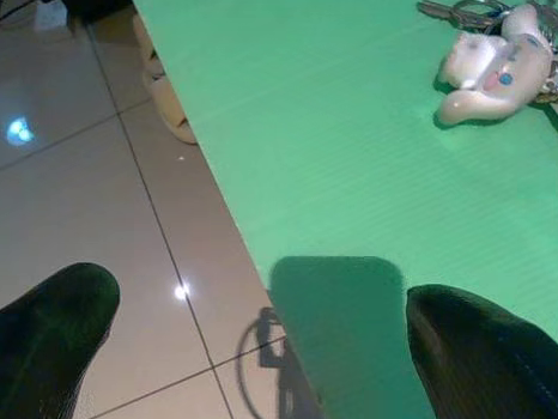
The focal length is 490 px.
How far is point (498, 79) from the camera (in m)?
0.172
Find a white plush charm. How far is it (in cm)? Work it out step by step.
Position in the image: (496, 73)
Endpoints: (472, 33), (511, 114)
Span in the image = √((511 - 472)² + (114 - 33)²) = 90 px
Real span ≈ 3.2 cm
Distance = focal length · real span / span in the image = 490 · 3.2 / 90 = 17.4 cm
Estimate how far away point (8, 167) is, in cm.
91.3
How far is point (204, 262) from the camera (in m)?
0.785
